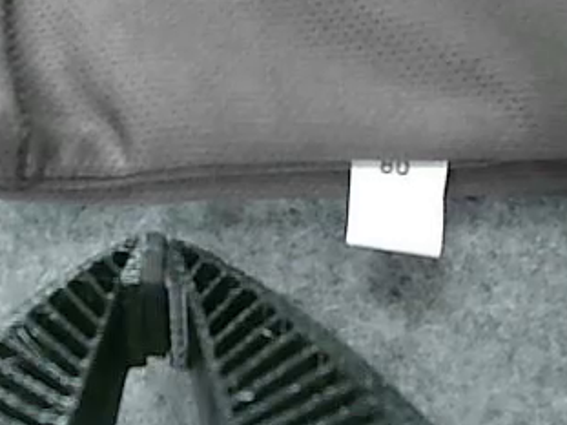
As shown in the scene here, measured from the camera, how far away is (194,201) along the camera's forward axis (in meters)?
0.14

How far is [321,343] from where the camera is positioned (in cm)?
10.6

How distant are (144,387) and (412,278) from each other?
0.155 feet

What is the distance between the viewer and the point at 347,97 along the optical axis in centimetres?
13.4

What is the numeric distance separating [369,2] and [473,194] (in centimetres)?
3.5

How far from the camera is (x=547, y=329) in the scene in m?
0.14

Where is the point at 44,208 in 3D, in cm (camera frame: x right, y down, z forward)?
(-3.9, 0.0, 13.5)

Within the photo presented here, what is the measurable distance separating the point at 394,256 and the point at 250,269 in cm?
2.4

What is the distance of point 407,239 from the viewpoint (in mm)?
127

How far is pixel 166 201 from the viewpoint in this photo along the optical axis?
13.3cm

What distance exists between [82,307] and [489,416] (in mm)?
71

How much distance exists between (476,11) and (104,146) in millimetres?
65

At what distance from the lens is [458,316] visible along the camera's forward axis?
0.14 metres

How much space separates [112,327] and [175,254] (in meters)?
0.02

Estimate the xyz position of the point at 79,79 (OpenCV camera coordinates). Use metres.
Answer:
(-0.032, -0.021, 0.128)

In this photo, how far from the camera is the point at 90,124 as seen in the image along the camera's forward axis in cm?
12.7

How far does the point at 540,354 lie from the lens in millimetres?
144

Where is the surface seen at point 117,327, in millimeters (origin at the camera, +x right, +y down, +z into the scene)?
(-22, 15, 113)
